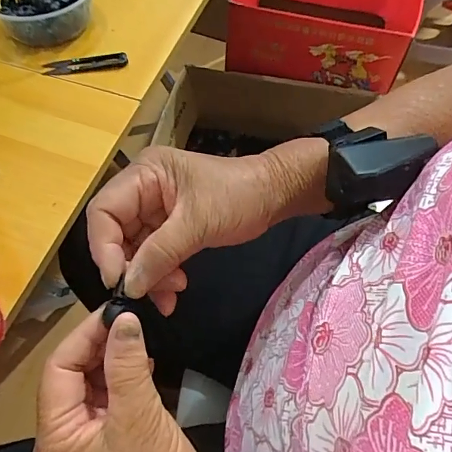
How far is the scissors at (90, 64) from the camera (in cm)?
52.4
